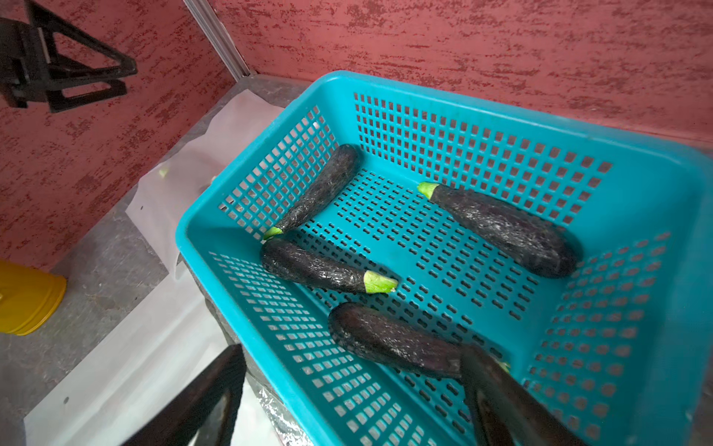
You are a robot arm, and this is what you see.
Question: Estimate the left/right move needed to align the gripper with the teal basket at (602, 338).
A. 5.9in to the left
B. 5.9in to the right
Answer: B. 5.9in to the right

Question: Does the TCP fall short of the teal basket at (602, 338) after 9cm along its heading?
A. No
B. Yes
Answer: A. No

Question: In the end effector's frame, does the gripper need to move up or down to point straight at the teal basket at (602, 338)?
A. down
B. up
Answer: A. down

